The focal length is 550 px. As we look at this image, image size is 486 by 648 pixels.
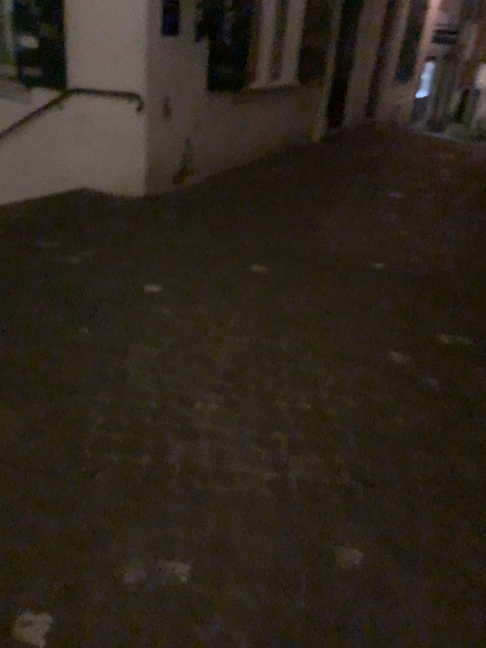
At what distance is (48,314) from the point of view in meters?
2.92

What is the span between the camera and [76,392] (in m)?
2.32

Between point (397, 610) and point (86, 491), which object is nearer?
point (397, 610)

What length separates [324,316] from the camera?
321cm

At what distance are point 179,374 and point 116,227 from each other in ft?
6.84

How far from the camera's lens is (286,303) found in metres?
3.31

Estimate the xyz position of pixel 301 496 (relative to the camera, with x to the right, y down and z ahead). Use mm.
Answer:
(204, 619, 1896)

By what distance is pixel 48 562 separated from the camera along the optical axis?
1.57m

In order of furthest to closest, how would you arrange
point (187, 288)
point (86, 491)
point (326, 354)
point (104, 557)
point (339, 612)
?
point (187, 288) > point (326, 354) > point (86, 491) > point (104, 557) > point (339, 612)

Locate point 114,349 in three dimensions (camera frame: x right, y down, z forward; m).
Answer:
(-0.62, 0.16, 2.64)

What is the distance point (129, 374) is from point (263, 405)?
62 centimetres

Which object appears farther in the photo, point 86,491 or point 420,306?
point 420,306

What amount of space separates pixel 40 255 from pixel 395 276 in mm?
2468

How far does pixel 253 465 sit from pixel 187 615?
2.10 feet

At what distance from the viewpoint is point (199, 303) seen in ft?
10.4

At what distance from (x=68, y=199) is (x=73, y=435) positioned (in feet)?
10.7

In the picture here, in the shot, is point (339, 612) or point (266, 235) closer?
point (339, 612)

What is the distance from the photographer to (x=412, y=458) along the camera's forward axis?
7.07 ft

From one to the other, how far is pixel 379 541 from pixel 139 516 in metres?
0.77

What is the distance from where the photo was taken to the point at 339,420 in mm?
2320

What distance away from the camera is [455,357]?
9.77ft

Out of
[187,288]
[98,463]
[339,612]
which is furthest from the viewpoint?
[187,288]

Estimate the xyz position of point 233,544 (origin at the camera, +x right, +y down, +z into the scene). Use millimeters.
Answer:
(-28, 696, 1680)
